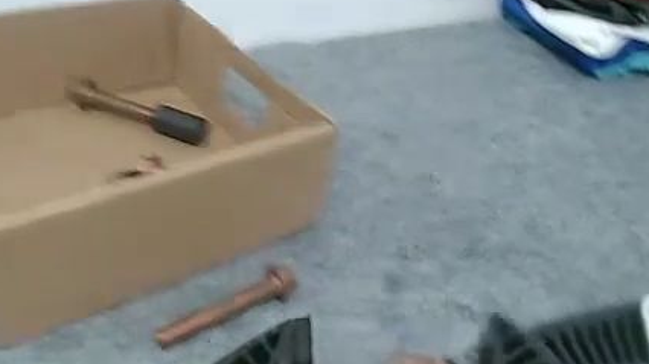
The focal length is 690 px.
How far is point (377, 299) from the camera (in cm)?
36.5
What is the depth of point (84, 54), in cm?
44.1
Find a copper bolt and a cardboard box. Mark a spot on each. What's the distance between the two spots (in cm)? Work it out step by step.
Copper bolt: at (276, 285), depth ~ 34.4 cm
Cardboard box: at (46, 242), depth ~ 28.5 cm
Offset across the image ~ 9.1 cm
Depth offset = 34.4 - 28.5 = 5.9 cm
Total distance = sqrt(offset across the image**2 + depth offset**2) = sqrt(9.1**2 + 5.9**2) = 10.8 cm
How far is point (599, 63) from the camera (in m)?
0.62
